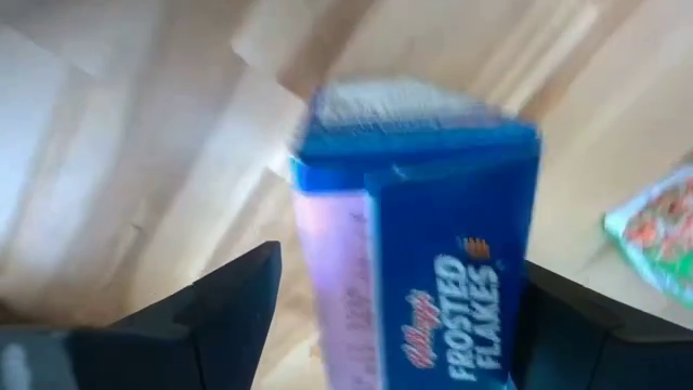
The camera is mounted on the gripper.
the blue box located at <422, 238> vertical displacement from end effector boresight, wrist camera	up 2.8 cm
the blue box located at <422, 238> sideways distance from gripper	right 0.3 cm
